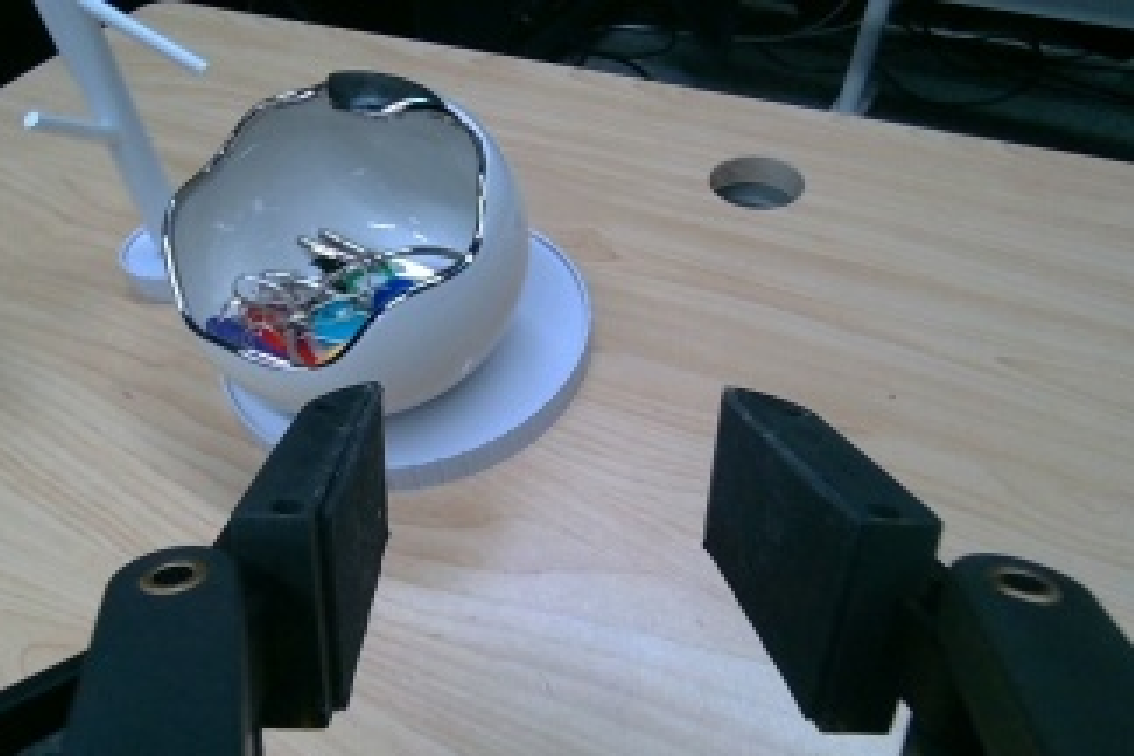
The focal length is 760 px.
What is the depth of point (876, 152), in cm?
41.6
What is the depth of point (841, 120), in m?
0.438
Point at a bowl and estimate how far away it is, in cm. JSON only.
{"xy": [348, 236], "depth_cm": 33.6}
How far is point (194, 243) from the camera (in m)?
0.296
